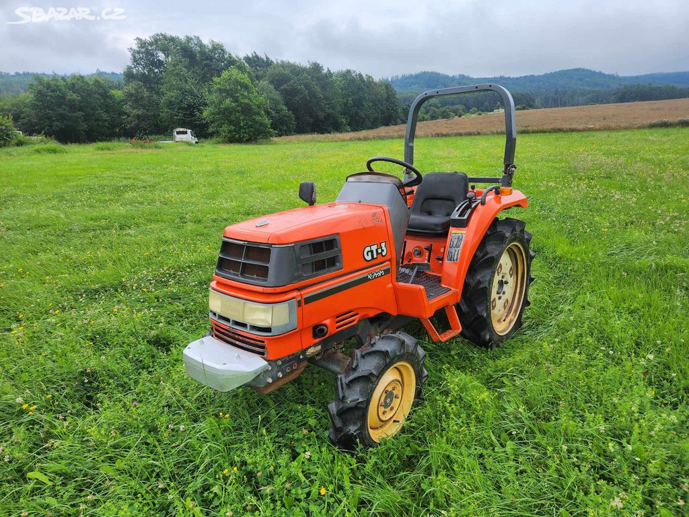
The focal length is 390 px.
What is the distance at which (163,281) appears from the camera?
514 cm

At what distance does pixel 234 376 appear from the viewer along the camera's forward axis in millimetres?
2203

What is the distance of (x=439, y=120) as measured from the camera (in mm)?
51406

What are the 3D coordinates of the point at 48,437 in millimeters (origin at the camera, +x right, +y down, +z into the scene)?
(-2105, 1272, 2762)

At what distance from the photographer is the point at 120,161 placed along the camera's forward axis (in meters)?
19.5

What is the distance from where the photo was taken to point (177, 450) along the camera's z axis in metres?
2.54

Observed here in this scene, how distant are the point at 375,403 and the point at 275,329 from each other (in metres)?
0.83

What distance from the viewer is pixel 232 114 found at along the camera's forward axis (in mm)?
38312

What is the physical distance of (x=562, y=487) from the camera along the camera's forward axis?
211 cm

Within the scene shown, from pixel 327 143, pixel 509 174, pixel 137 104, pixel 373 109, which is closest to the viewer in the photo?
pixel 509 174

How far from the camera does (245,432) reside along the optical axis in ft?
8.76

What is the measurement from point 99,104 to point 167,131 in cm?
740

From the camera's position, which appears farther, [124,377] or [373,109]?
[373,109]

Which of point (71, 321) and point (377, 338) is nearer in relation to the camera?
point (377, 338)

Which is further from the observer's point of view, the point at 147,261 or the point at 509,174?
the point at 147,261

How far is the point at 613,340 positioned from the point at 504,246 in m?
1.14

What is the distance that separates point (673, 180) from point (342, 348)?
9059mm

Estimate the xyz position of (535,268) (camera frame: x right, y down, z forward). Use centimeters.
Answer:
(249, 13, 504)

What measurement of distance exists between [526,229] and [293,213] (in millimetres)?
5047

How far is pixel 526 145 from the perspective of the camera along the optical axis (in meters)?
20.2

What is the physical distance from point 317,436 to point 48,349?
277cm

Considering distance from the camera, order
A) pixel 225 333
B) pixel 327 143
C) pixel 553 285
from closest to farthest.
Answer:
pixel 225 333
pixel 553 285
pixel 327 143

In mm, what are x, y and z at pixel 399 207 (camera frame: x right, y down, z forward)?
(436, -404, 3086)
